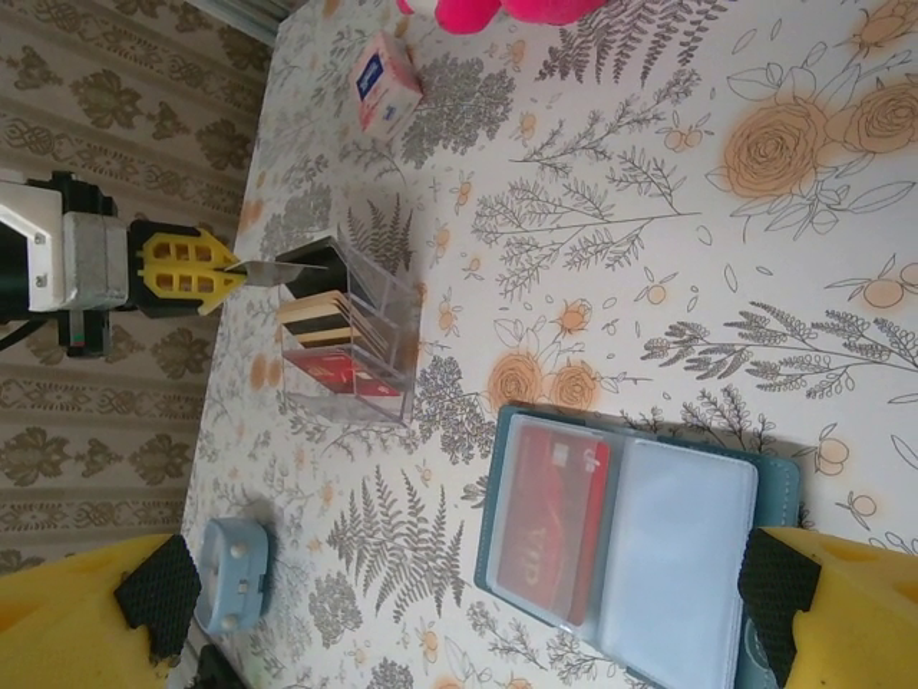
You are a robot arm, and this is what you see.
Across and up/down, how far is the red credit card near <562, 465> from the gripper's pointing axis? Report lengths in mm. right 49 and down 100
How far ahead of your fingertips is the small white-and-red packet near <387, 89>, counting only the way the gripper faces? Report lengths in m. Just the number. 0.401
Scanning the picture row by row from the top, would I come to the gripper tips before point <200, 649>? yes
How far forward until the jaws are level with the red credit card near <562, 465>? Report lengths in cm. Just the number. 15.6
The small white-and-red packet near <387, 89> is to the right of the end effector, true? no
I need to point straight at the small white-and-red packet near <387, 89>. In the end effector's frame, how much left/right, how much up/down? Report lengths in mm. left 56 and up 67
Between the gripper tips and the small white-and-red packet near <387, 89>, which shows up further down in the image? the gripper tips
